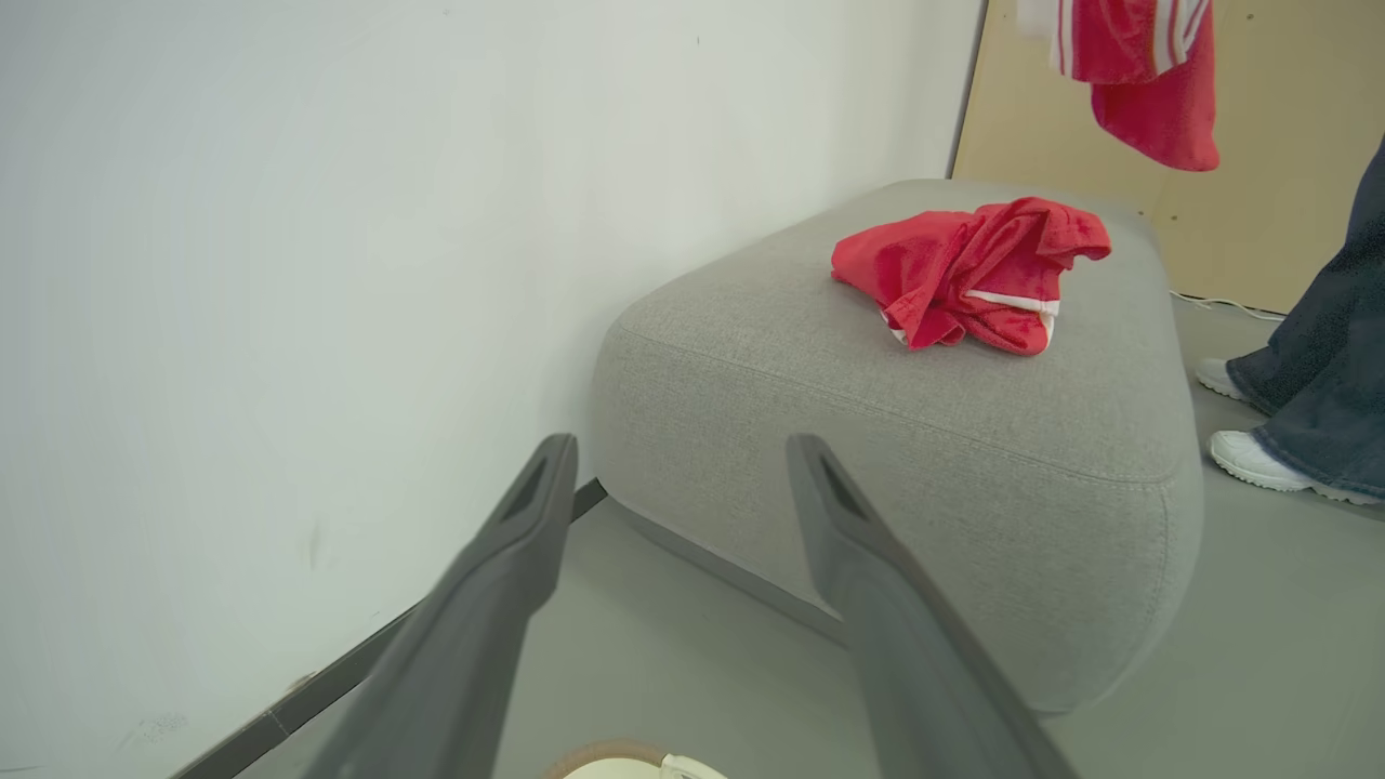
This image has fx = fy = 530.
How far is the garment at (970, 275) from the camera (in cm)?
43.4
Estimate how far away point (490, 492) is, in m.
0.636
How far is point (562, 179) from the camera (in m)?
0.570
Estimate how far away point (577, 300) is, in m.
0.647
